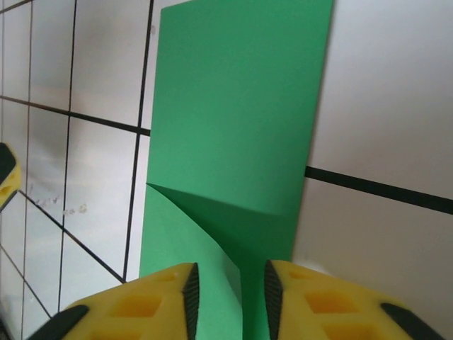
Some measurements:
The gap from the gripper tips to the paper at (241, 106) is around 6.7 centimeters.
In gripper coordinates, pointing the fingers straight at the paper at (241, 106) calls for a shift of 0.4 centimeters right and 4.5 centimeters up.
